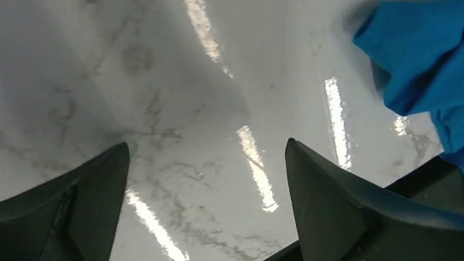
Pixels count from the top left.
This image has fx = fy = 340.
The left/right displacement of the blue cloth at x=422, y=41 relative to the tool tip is 0.108 meters to the right.
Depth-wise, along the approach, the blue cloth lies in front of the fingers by 0.049 meters.
